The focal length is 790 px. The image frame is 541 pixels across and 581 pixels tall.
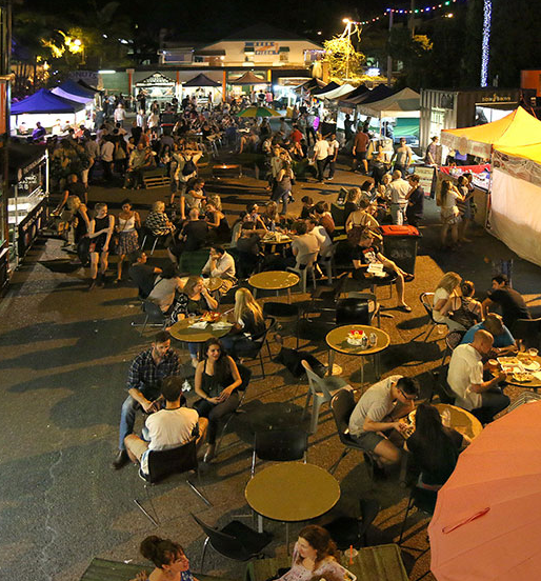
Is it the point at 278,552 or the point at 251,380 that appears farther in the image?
the point at 251,380

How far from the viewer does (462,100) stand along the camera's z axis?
940 inches

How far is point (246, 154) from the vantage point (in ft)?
90.7

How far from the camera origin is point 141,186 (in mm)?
23175

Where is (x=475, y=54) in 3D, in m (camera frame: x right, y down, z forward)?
(9.79, -11.28, 38.17)

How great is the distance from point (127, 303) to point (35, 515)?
6.02 m

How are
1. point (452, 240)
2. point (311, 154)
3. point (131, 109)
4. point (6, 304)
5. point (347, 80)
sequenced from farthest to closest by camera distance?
point (131, 109)
point (347, 80)
point (311, 154)
point (452, 240)
point (6, 304)

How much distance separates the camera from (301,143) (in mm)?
27305

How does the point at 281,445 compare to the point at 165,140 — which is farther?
the point at 165,140

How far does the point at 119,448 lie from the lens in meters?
7.19

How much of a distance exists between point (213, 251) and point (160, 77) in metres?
36.7

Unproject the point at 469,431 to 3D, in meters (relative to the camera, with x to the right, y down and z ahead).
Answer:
(1.67, 1.18, 6.54)

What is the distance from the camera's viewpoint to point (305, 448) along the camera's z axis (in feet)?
20.6

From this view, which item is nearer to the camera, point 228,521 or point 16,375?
point 228,521

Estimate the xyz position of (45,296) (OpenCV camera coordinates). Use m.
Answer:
(-3.53, 0.10, 12.43)

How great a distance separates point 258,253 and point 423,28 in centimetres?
4323

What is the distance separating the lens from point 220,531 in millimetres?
5424

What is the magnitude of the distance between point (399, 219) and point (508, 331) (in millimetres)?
7726

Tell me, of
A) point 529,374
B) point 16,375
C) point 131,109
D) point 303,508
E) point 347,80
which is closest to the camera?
point 303,508

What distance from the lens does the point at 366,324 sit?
9.57 meters

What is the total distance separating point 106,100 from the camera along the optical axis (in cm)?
4497

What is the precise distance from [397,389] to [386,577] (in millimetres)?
1686

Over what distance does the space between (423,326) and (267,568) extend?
20.8 feet
